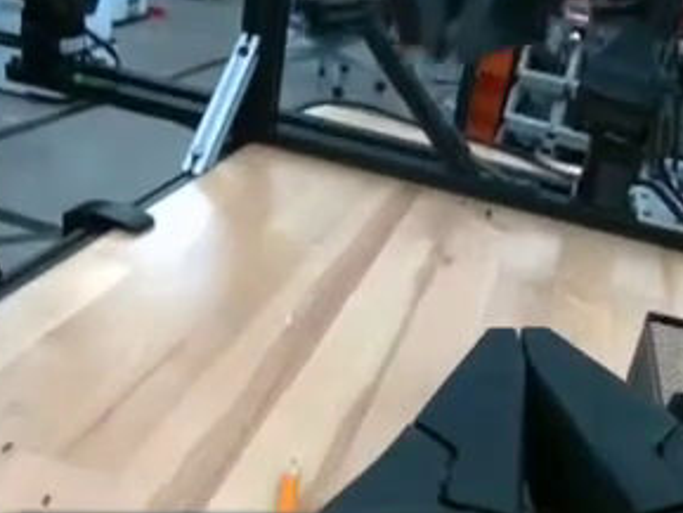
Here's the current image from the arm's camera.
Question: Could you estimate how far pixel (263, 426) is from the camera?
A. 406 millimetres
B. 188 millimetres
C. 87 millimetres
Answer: A

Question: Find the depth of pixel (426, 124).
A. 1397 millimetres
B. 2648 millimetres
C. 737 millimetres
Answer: C

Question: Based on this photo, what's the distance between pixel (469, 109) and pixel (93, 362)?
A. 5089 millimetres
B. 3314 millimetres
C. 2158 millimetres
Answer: C

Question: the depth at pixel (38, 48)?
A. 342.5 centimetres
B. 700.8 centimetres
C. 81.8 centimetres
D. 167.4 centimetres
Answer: C

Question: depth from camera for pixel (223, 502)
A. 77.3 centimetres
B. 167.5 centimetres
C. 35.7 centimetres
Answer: C

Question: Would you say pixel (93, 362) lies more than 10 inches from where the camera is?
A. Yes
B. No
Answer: A

